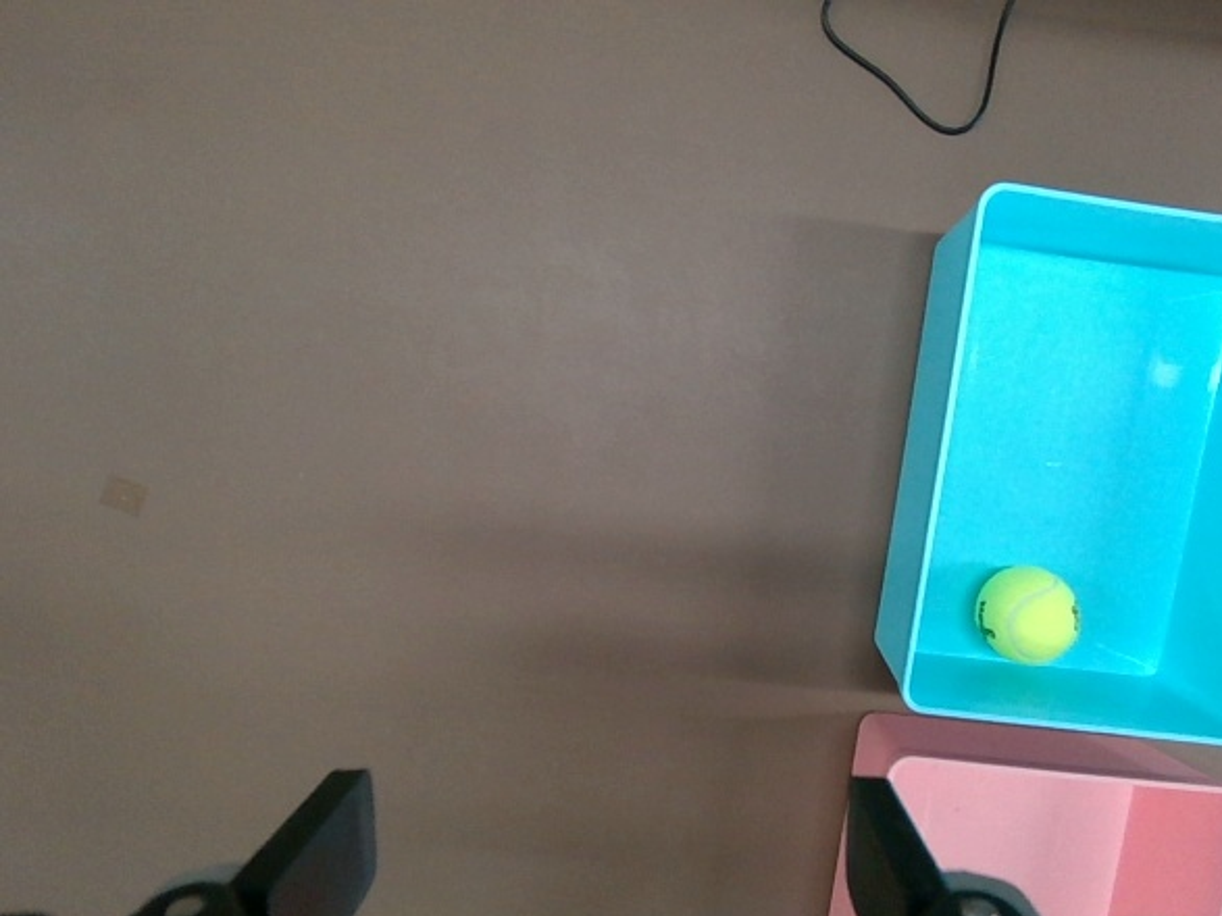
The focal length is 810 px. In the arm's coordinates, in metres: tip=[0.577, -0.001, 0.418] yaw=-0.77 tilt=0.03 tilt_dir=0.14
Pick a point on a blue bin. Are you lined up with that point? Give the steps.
Blue bin: at (929, 459)
Where the gripper would land: (639, 532)
Gap right in the picture ≈ 0.188 m
Gap up in the picture ≈ 0.054 m
Picture right, in the arm's axes = (cos(yaw), sin(yaw)) = (cos(-0.77), sin(-0.77)) = (0.718, -0.696)
Picture up, in the arm's axes = (-sin(yaw), cos(yaw)) = (0.696, 0.718)
Move = gap right · picture right + gap up · picture up = 0.188 · (0.718, -0.696) + 0.054 · (0.696, 0.718) = (0.173, -0.092) m
Target = tip + move = (0.577, -0.001) + (0.173, -0.092) = (0.750, -0.093) m
Distance to move = √(0.173² + (-0.092)²) = 0.196 m
Lined up (within 0.02 m)? 0.196 ≥ 0.02, so no
